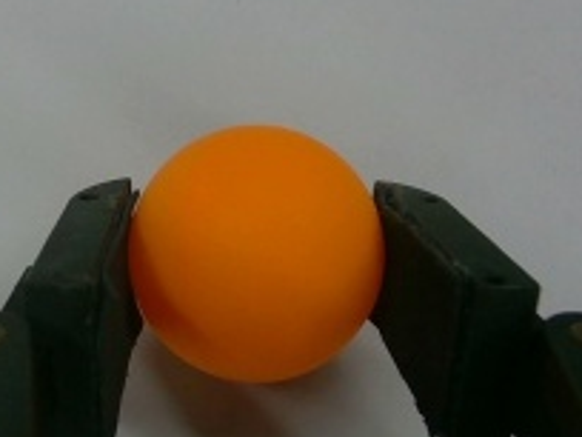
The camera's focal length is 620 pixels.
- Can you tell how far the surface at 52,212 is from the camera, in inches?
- 4.8in.
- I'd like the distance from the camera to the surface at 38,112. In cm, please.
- 13.0cm.
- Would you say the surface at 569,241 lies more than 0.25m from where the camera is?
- No.
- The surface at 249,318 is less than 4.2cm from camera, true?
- No.
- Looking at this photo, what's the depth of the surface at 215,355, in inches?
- 3.1in.
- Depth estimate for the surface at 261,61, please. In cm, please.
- 15.0cm.
